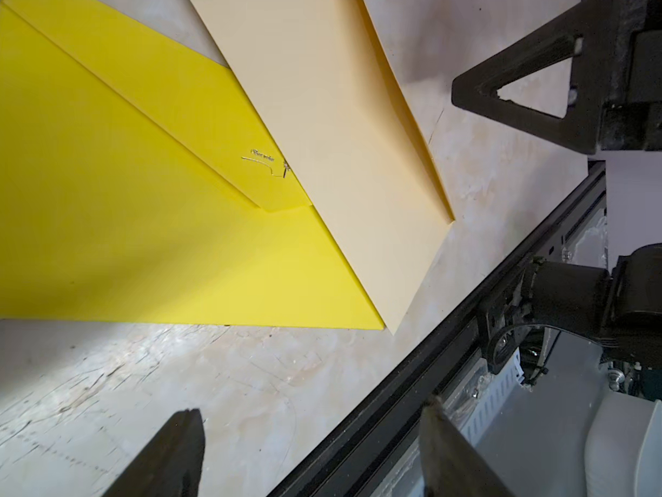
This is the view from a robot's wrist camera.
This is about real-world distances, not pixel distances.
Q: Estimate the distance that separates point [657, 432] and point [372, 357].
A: approx. 63.4 cm
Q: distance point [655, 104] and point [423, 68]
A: approx. 13.8 cm
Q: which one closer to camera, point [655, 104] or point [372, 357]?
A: point [655, 104]
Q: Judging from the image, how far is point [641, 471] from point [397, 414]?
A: approx. 54.4 cm
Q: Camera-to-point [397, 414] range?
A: approx. 27.5 cm
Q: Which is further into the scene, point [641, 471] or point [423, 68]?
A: point [641, 471]
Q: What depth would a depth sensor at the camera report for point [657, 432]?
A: approx. 62.3 cm
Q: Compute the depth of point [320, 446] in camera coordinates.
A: approx. 22.7 cm
